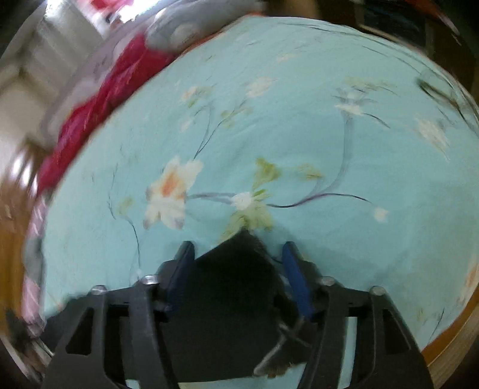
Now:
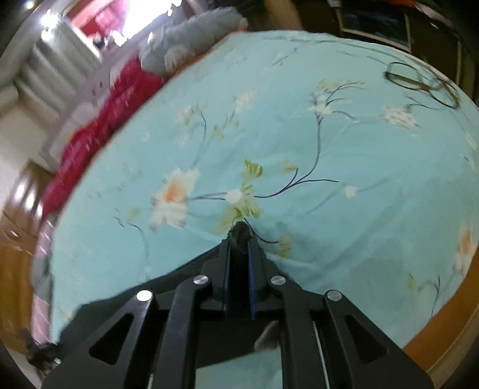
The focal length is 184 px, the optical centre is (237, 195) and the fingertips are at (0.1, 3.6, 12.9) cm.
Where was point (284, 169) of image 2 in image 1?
[304, 176]
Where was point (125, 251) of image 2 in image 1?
[116, 245]
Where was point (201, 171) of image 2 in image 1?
[204, 164]
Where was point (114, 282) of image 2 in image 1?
[103, 277]
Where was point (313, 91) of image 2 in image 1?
[340, 86]
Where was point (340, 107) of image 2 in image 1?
[370, 109]
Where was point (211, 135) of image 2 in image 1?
[218, 123]
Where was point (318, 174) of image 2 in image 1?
[344, 187]
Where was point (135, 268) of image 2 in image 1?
[126, 267]
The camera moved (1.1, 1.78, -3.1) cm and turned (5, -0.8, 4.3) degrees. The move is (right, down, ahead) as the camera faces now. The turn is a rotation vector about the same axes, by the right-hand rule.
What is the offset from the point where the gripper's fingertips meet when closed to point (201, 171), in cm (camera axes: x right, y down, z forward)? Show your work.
Match in image 1: (204, 164)
Lens distortion: small
Corrected for the turn = (204, 164) rotated by (-5, 0.8, -4.3) degrees = (205, 183)
Parallax in y = 183 - 171 = 12 px
Pixels from centre = 183 - 195 = -12 px
Depth = (focal length × move down - pixels from centre × move ahead) / parallax = (184 × 1.78 - (-12) × (-3.1)) / 12 = (327.52 - 37.2) / 12 = 290.32 / 12 = 24.2 cm
Right of the camera ≈ -4.9 cm
Down from the camera ≈ -3.2 cm
Offset = (right, down, depth) - fingertips = (-4.9, -3.2, 24.2) - (0.1, 3.6, 12.9) = (-5.0, -6.8, 11.3) cm
Between the fingers? no
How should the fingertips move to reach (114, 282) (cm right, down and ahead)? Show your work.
Match in image 1: (103, 277)
Lens distortion: too large to triangulate
Depth ≈ 23.2 cm
Right of the camera ≈ -20.7 cm
Down from the camera ≈ 14.5 cm
Offset = (right, down, depth) - fingertips = (-20.7, 14.5, 23.2) - (0.1, 3.6, 12.9) = (-20.8, 10.9, 10.3) cm
Between the fingers? no
